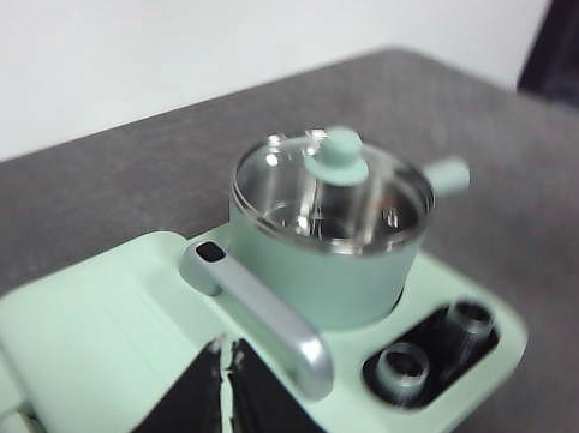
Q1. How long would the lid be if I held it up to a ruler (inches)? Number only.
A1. 6.0

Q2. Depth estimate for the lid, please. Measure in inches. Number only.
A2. 18.7

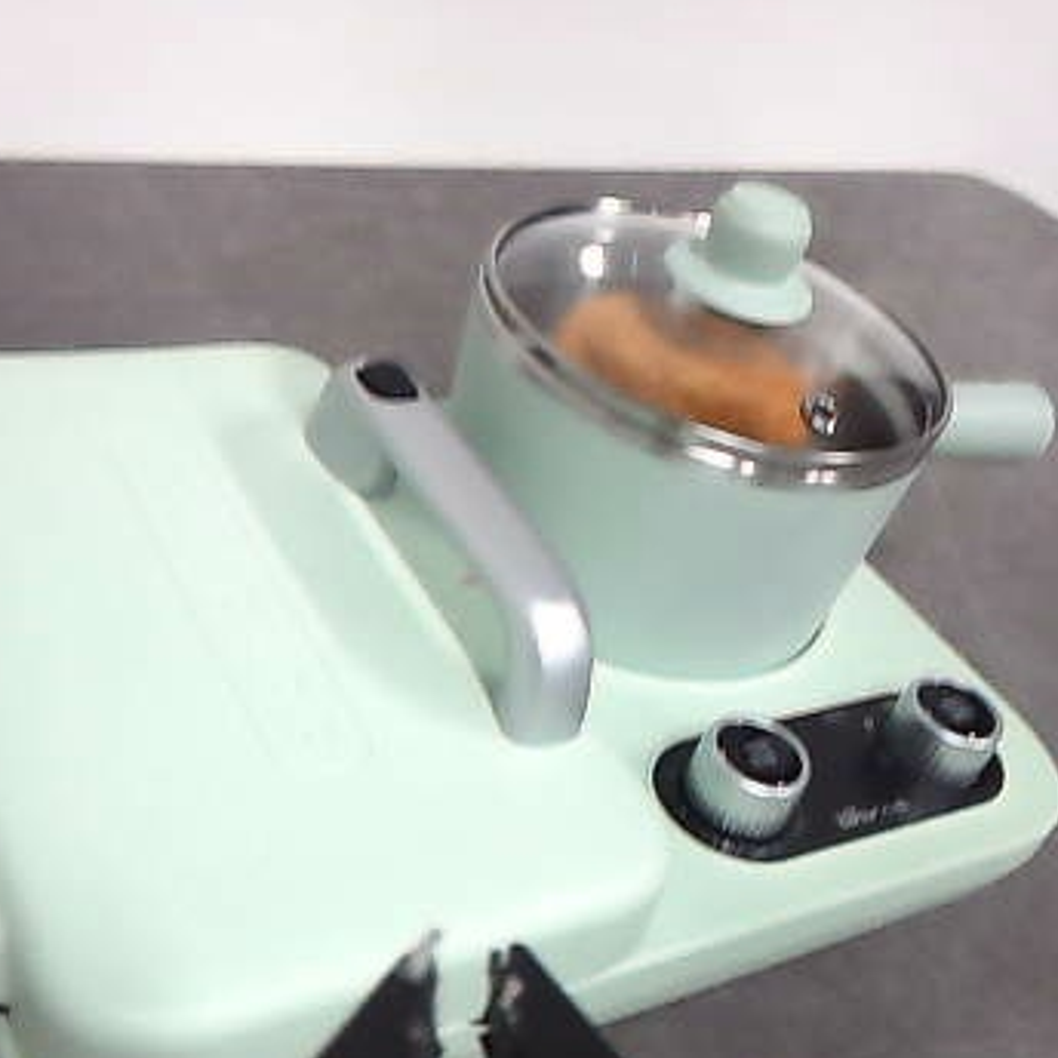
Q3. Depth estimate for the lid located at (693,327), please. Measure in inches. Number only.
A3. 17.4

